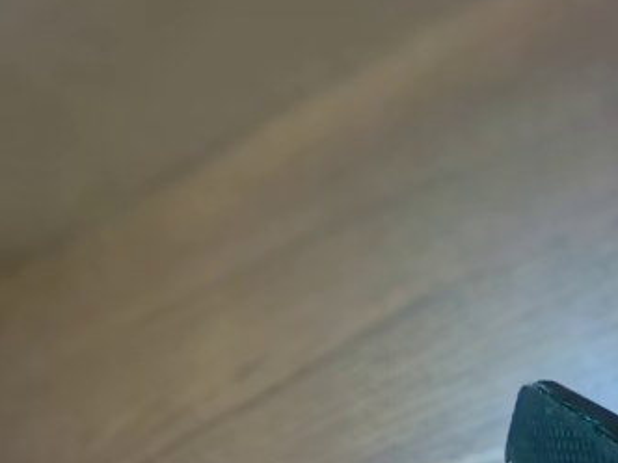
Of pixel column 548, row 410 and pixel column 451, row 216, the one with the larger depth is pixel column 451, row 216.
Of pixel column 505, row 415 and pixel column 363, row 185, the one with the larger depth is pixel column 363, row 185.
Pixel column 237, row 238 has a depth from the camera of 60cm.
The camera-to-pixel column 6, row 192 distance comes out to 63cm.
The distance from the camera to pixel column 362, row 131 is 58cm.
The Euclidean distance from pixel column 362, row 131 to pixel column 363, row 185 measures 6cm.
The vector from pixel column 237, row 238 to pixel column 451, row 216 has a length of 21cm.
